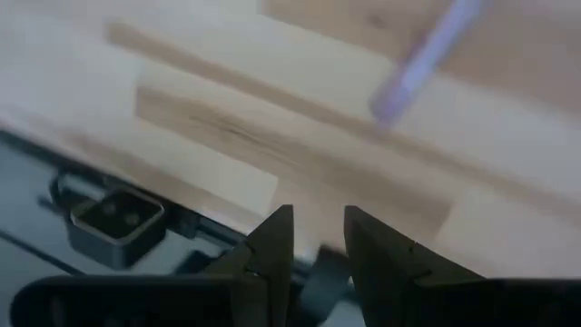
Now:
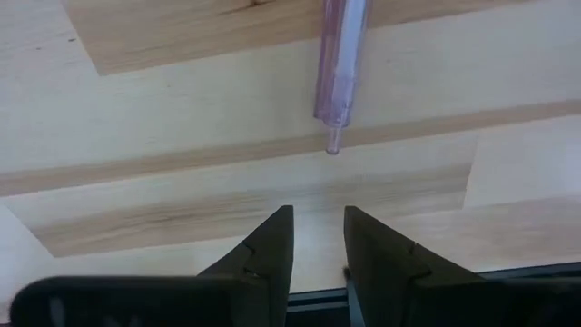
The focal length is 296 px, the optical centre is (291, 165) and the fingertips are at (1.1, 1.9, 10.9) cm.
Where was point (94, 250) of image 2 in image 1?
[163, 126]
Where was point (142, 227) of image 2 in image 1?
[208, 126]
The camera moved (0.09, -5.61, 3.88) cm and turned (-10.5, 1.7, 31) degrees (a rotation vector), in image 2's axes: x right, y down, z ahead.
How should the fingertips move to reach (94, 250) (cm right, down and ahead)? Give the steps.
Same point in image 1: (163, 126)
Lens distortion: small
With the camera's turn undone = (163, 126) rotated by (10.5, -1.7, -31) degrees = (134, 149)
Shift in y = 149 − 250 = -101 px
Pixels from centre = 149 − 165 = -16 px
Depth = (focal length × move down − pixels from centre × move ahead) ÷ shift = (296 × (-5.61) − (-16) × 3.88) ÷ (-101) = (-1660.56 − (-62.08)) ÷ (-101) = -1598.48 ÷ (-101) = 15.8 cm
Right of the camera ≈ -10.7 cm
Down from the camera ≈ 4.6 cm
Offset = (right, down, depth) − fingertips = (-10.7, 4.6, 15.8) − (1.1, 1.9, 10.9) = (-11.8, 2.7, 4.9) cm
Between the fingers? no
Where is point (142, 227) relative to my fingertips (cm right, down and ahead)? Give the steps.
Same point in image 1: (208, 126)
Lens distortion: small
With the camera's turn undone = (208, 126) rotated by (10.5, -1.7, -31) degrees = (173, 124)
Shift in y = 124 − 227 = -103 px
Pixels from centre = 124 − 165 = -41 px
Depth = (focal length × move down − pixels from centre × move ahead) ÷ shift = (296 × (-5.61) − (-41) × 3.88) ÷ (-103) = (-1660.56 − (-159.08)) ÷ (-103) = -1501.48 ÷ (-103) = 14.6 cm
Right of the camera = (x − centre x) × depth ÷ focal length = (142 − 291) × 14.6 ÷ 296 = -7.3 cm
Down from the camera = (y − centre y) × depth ÷ focal length = (227 − 165) × 14.6 ÷ 296 = 3.1 cm
Offset = (right, down, depth) − fingertips = (-7.3, 3.1, 14.6) − (1.1, 1.9, 10.9) = (-8.4, 1.2, 3.7) cm
Between the fingers? no
